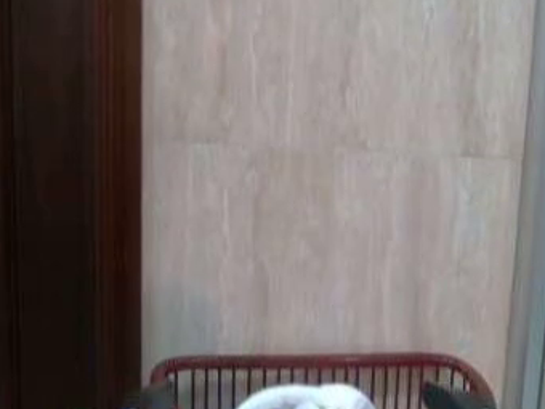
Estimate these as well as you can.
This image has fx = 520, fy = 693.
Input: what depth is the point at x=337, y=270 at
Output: 67.2cm
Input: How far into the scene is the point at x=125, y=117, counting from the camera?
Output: 61.2cm
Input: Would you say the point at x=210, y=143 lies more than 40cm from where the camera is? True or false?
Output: True
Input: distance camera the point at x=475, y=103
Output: 68.0cm
